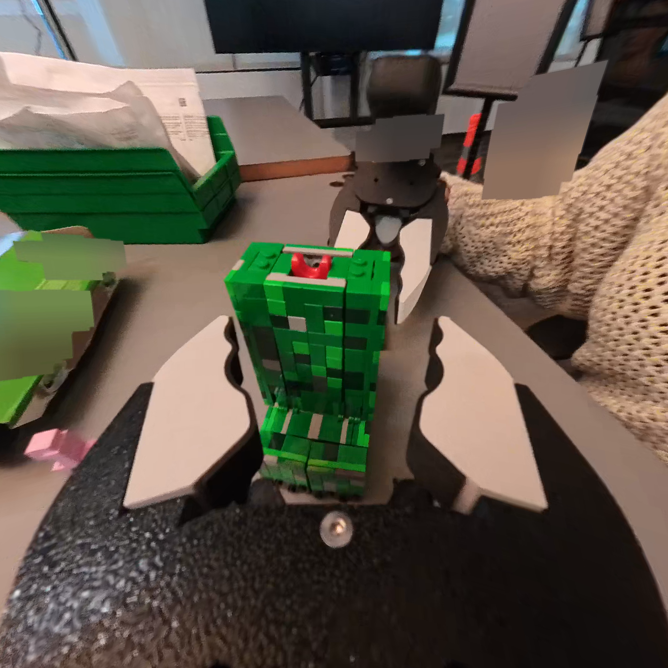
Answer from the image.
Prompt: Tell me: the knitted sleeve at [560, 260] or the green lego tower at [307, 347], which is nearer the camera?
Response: The green lego tower.

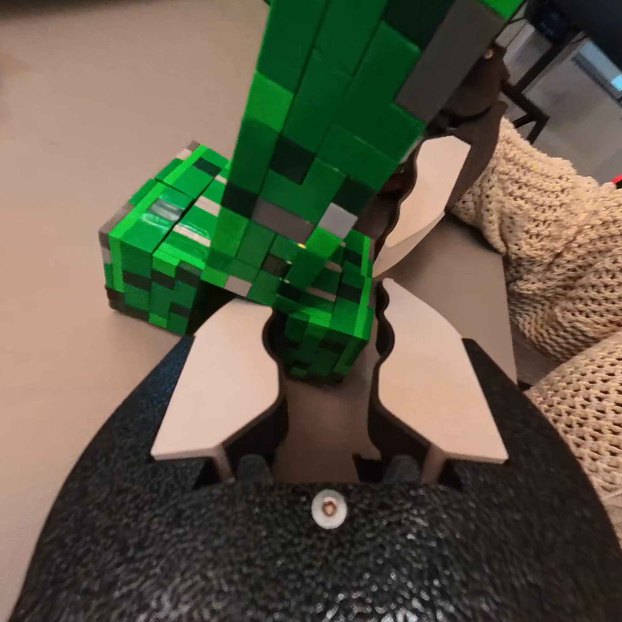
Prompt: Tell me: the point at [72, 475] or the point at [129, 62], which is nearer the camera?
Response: The point at [72, 475].

